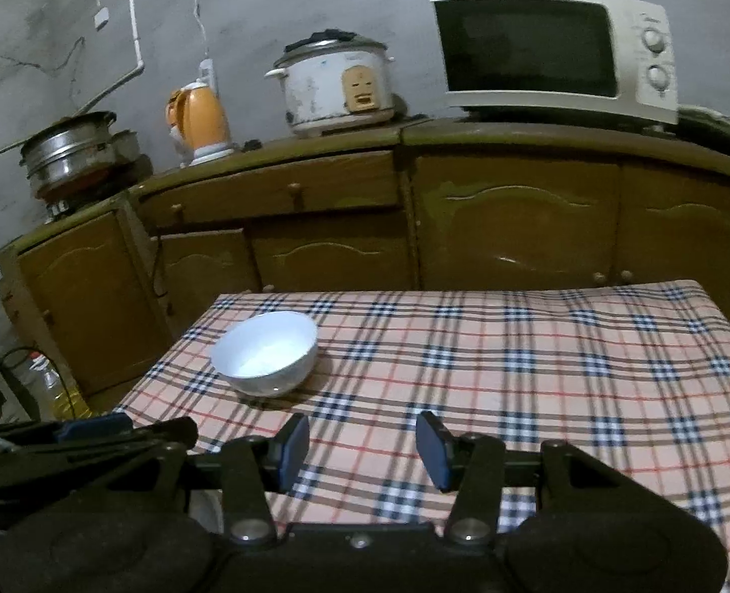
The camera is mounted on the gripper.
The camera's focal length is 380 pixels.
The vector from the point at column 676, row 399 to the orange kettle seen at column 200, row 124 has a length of 1130 millimeters.
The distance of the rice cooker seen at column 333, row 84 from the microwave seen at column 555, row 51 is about 474 millimeters.
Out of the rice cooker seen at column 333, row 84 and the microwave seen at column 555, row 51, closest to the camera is the microwave.
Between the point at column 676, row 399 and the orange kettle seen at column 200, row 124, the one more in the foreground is the point at column 676, row 399.
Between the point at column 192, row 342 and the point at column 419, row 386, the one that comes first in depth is the point at column 419, row 386.
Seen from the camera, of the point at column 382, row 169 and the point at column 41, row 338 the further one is the point at column 41, row 338.
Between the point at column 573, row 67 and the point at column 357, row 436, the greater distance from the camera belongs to the point at column 573, row 67.
